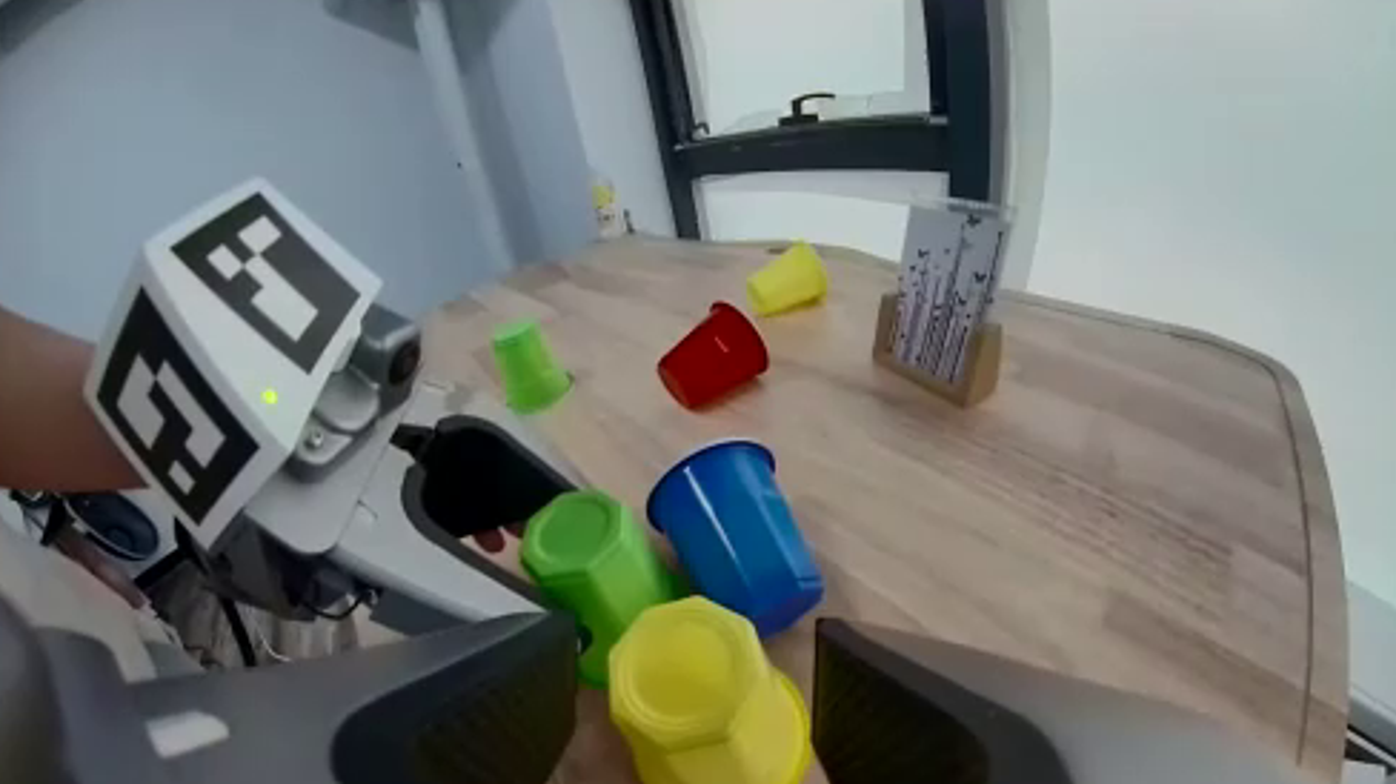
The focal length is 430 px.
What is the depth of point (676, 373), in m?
0.35
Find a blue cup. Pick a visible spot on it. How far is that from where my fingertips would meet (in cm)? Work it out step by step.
Where the fingertips would meet: at (670, 607), depth ≈ 10.7 cm
Blue cup: at (719, 505), depth ≈ 19.1 cm
Ahead = object depth − fingertip depth = 19.1 − 10.7 = 8.4 cm
Right of the fingertips ≈ 1.7 cm
Down from the fingertips ≈ -0.8 cm
Total distance = √(ahead² + right² + down²) = √(8.4² + 1.7² + (-0.8)²) = 8.6 cm
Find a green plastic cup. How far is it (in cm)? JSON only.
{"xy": [585, 550], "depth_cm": 15.9}
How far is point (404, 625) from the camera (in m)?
0.12
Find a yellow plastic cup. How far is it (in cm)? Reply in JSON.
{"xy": [710, 722], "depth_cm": 10.0}
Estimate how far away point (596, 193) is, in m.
1.10
